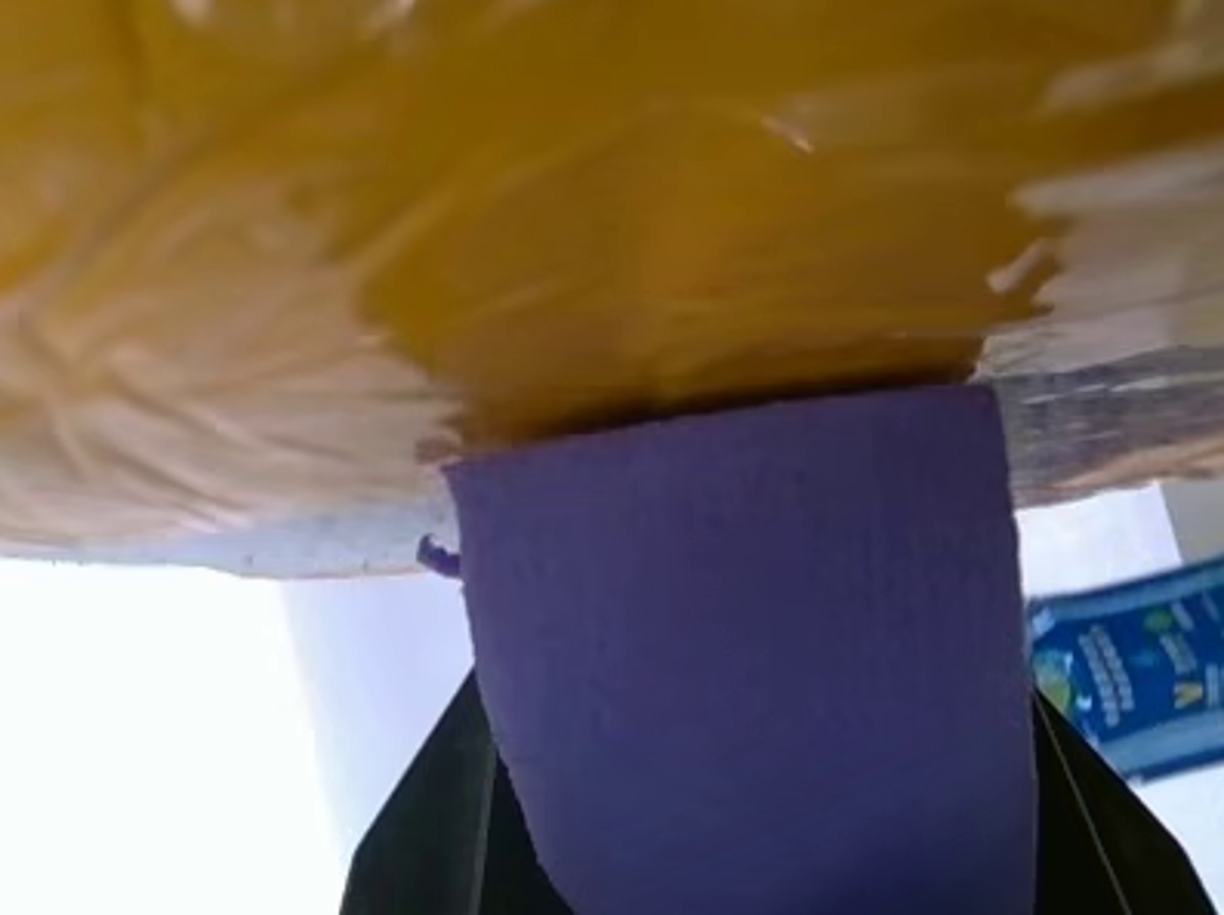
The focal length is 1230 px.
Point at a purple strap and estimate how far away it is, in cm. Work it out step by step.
Position in the image: (744, 614)
Edge pixels: (540, 855), (1031, 787)
Size in pixels = sqrt((1031 - 540)^2 + (855 - 787)^2) = 496 px
Actual size ≈ 2.5 cm
Distance from the camera = focal length * actual size / size in pixels = 1230 * 2.5 / 496 = 6.2 cm
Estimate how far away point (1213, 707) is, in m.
0.376
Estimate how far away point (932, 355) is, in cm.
6.0
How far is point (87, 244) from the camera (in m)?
0.049
